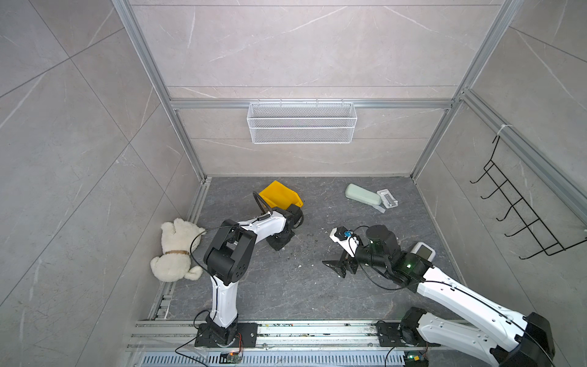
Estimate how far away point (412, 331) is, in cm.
65.1
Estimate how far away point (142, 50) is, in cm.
77.6
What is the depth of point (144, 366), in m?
0.702
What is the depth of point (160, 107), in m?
0.905
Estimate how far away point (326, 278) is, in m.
0.877
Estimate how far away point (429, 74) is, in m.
0.872
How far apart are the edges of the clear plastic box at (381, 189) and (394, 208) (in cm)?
11.3
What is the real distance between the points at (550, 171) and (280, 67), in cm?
87.8
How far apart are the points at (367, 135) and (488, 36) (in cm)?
51.6
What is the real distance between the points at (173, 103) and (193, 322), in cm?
84.6
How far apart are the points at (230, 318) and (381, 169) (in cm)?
102.9
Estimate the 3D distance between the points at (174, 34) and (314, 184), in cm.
83.3
